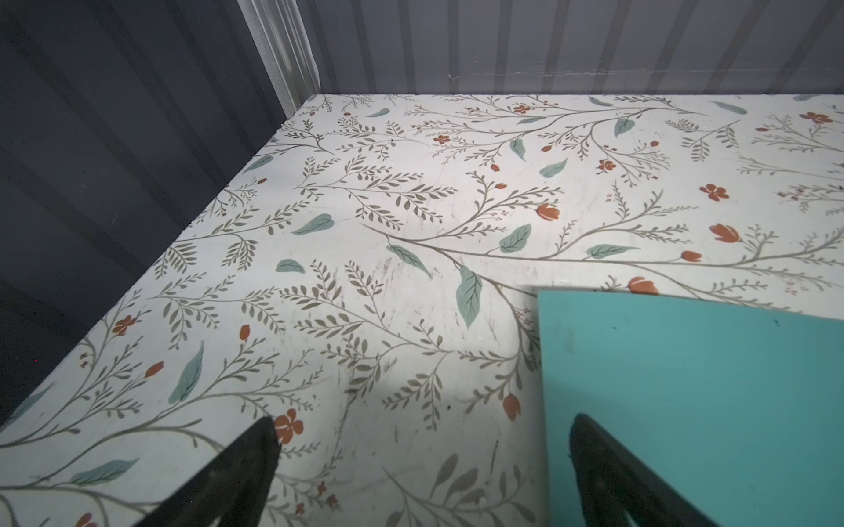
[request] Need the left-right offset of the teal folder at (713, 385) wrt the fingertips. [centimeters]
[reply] right: 13.1 centimetres
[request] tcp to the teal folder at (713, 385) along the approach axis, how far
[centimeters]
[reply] 3.2 centimetres
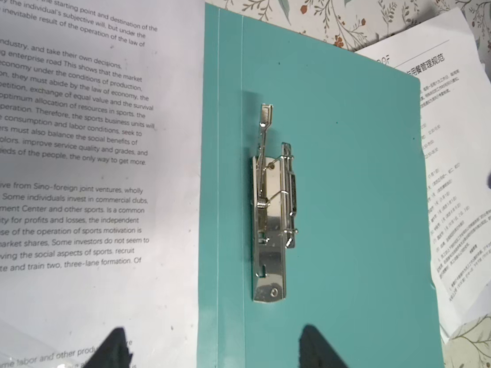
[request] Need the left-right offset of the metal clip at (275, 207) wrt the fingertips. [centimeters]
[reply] right: 4.7 centimetres
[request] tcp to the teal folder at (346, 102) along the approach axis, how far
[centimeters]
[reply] 21.7 centimetres
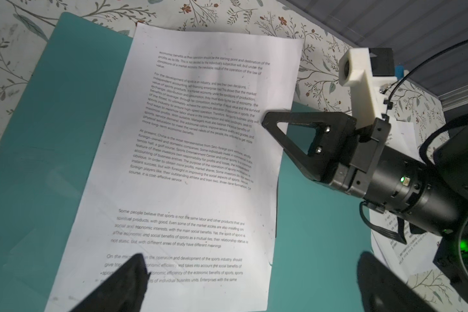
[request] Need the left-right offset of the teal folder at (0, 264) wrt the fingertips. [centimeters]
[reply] left: 19.6 centimetres
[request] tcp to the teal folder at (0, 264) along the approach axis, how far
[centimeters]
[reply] 5.3 centimetres
